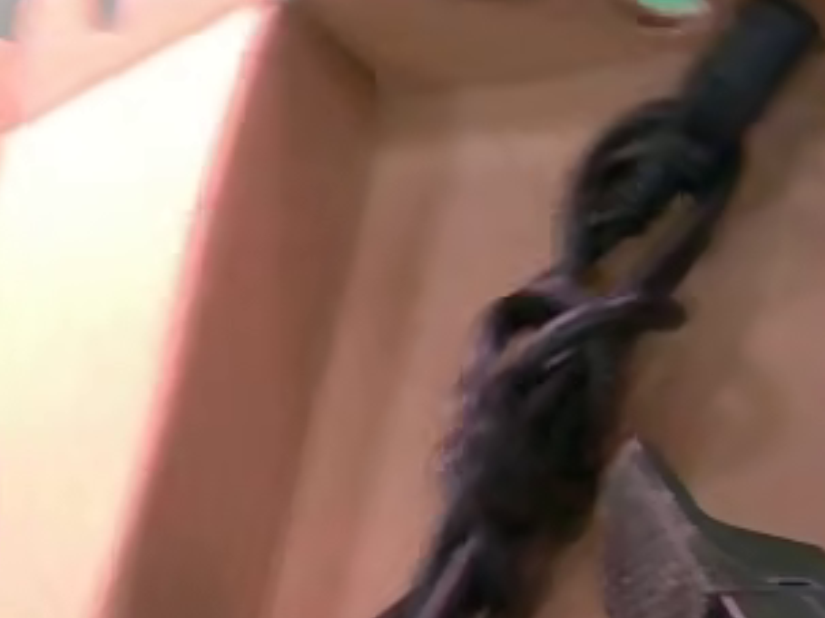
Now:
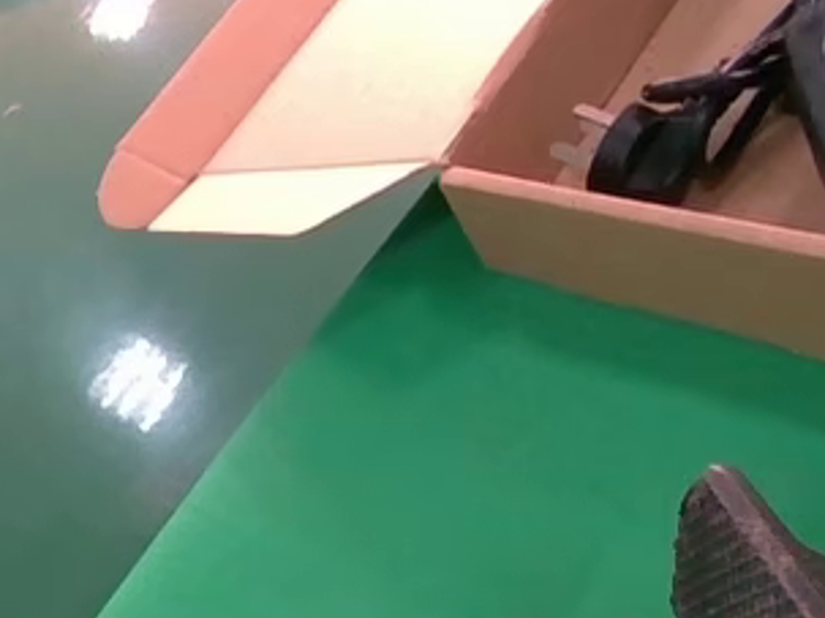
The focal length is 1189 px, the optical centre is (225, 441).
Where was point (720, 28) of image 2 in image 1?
[395, 415]
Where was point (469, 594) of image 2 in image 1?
out of view
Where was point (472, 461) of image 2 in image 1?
out of view
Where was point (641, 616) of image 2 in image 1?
out of view
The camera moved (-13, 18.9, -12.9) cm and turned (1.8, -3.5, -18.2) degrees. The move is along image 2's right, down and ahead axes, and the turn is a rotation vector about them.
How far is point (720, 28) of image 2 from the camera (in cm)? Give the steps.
In image 1: (395, 415)
Lens distortion: small
Corrected for the turn = (395, 415) rotated by (-1.8, 3.5, 18.2) degrees = (462, 518)
Disparity in y = 518 - 28 = 490 px
Pixels from centre = 518 - 441 = 77 px
Depth = (focal length * move down - pixels from centre * move ahead) / disparity = (1189 * 18.9 - 77 * (-12.9)) / 490 = (22472.1 - (-993.3)) / 490 = 23465.4 / 490 = 47.9 cm
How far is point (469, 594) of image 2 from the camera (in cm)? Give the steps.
In image 1: out of view, so can't triangulate
Estimated depth: about 39.2 cm
